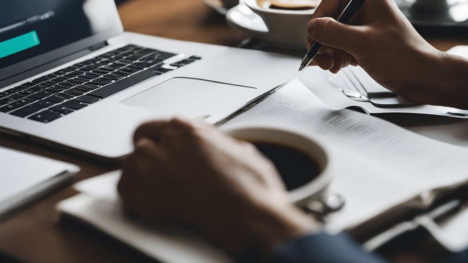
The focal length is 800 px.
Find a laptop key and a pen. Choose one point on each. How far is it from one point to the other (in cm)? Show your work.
Laptop key: at (123, 84), depth ≈ 78.2 cm
Pen: at (345, 13), depth ≈ 78.9 cm
Offset across the image ≈ 22.9 cm
Depth offset = 78.9 - 78.2 = 0.7 cm
Straight-line distance = sqrt(offset across the image^2 + depth offset^2) = sqrt(22.9^2 + 0.7^2) = 22.9 cm
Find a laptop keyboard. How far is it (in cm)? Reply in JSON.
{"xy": [82, 84], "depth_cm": 78.1}
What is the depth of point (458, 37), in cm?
93.3
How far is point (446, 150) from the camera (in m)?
0.654
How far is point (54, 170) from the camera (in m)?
0.632
